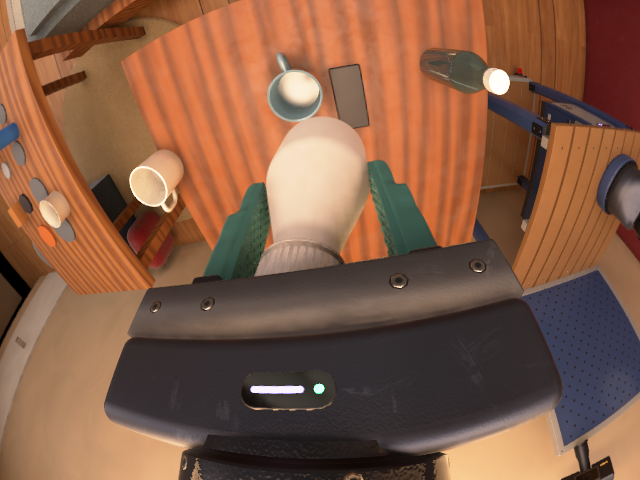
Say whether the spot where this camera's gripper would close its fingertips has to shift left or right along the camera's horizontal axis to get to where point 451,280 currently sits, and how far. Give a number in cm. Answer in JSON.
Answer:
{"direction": "right", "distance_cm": 3.2}

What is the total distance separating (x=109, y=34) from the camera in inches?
22.79

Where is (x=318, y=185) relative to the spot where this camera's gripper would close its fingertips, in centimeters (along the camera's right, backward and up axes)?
(0.1, 3.8, -0.8)

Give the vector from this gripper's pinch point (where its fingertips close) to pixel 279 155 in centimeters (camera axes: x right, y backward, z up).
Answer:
(-2.0, 1.7, 1.3)

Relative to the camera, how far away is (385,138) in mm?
511

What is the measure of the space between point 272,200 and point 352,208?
0.037 meters

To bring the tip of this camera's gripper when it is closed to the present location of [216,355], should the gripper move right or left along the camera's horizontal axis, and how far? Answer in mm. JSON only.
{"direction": "left", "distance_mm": 22}

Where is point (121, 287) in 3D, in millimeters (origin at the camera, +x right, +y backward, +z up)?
(-776, -821, -186)

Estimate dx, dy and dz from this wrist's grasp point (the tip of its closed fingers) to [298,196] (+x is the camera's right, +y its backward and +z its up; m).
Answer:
(-0.008, 0.040, -0.013)

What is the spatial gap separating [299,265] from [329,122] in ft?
0.350

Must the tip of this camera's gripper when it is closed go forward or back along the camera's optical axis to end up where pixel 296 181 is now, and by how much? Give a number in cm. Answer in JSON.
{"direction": "back", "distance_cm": 3.5}

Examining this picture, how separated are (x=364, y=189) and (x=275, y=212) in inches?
1.92

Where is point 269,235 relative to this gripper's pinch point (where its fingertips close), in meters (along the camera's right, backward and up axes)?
(-0.131, -0.534, -0.019)

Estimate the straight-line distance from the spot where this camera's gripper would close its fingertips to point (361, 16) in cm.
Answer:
42.4

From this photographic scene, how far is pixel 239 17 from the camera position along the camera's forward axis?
34.4cm

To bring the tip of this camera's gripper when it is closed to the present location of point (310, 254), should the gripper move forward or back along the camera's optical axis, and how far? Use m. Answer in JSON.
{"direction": "back", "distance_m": 0.064}

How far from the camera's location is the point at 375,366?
0.147 feet

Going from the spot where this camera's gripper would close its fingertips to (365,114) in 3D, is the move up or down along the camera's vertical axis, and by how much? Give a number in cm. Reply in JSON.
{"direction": "up", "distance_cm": 21.3}

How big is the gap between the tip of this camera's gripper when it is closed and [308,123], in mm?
41

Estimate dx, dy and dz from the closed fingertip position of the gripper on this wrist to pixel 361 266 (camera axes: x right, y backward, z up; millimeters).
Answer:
(12, 84, -38)
